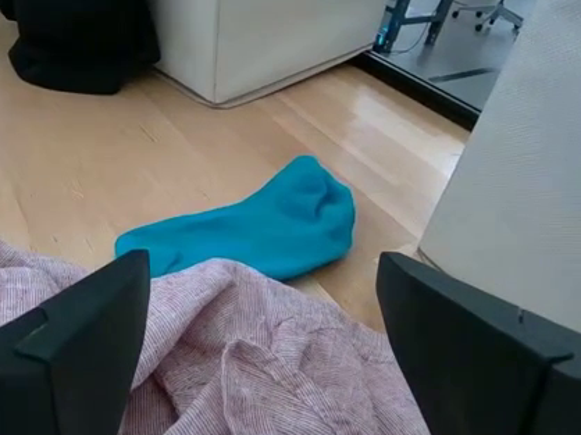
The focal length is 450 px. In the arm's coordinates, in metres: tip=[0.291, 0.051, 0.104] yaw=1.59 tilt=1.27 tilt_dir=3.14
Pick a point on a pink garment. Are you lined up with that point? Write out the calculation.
Pink garment: pixel (263, 370)
Going straight down, the gripper lands at: (244, 420)
Error right in the picture ≈ 0.007 m
Error up in the picture ≈ 0.020 m
Picture right, in the arm's axes = (cos(yaw), sin(yaw)) = (cos(1.59), sin(1.59)) = (-0.019, 1.000)
Picture up, in the arm's axes = (-sin(yaw), cos(yaw)) = (-1.000, -0.019)
Move = error right × picture right + error up × picture up = 0.007 × (-0.019, 1.000) + 0.020 × (-1.000, -0.019) = (-0.020, 0.007) m
Goal = tip + move = (0.291, 0.051) + (-0.020, 0.007) = (0.271, 0.058) m
Distance to move = √((-0.020)² + 0.007²) = 0.021 m
Lined up (within 0.02 m)? 0.021 ≥ 0.02, so no
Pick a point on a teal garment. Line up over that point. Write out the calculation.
Teal garment: pixel (281, 231)
Going straight down, the gripper lands at: (244, 420)
Error right in the picture ≈ 0.031 m
Error up in the picture ≈ 0.145 m
Picture right, in the arm's axes = (cos(yaw), sin(yaw)) = (cos(1.59), sin(1.59)) = (-0.019, 1.000)
Picture up, in the arm's axes = (-sin(yaw), cos(yaw)) = (-1.000, -0.019)
Move = error right × picture right + error up × picture up = 0.031 × (-0.019, 1.000) + 0.145 × (-1.000, -0.019) = (-0.146, 0.028) m
Goal = tip + move = (0.291, 0.051) + (-0.146, 0.028) = (0.145, 0.079) m
Distance to move = √((-0.146)² + 0.028²) = 0.149 m
Lined up before moving (within 0.02 m)? 0.149 ≥ 0.02, so no
